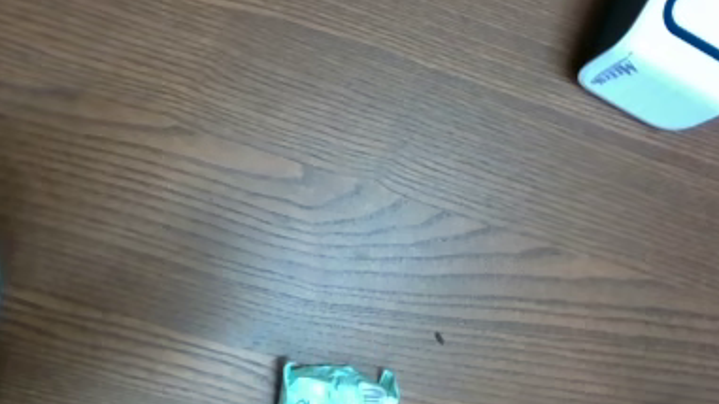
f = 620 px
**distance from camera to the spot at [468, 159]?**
about 16.9 in

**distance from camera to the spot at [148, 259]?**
about 14.4 in

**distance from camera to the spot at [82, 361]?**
about 13.8 in

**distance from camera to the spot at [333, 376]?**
about 14.7 in

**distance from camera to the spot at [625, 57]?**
about 15.8 in

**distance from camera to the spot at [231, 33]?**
about 15.4 in

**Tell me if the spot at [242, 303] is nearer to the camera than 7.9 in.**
no

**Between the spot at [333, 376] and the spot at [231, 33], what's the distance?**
about 8.9 in

